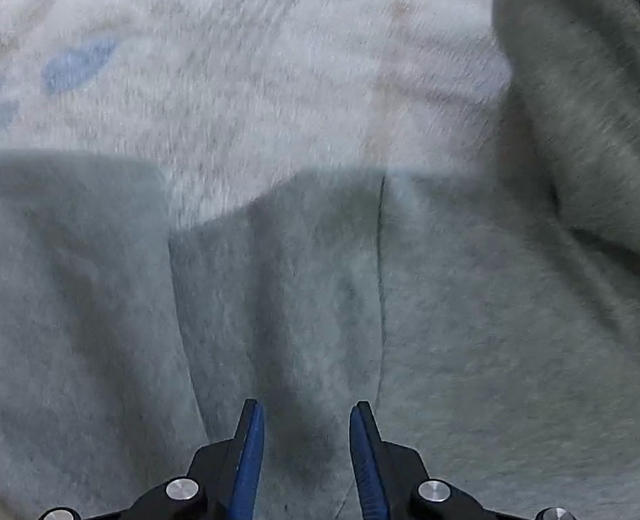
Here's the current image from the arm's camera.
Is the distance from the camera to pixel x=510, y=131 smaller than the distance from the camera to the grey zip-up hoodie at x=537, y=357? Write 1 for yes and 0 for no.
0
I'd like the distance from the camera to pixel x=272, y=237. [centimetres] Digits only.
16.5
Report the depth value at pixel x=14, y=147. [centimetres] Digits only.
19.2
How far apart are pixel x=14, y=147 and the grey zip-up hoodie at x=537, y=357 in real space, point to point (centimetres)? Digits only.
29.5
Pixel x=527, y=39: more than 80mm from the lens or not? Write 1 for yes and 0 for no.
1
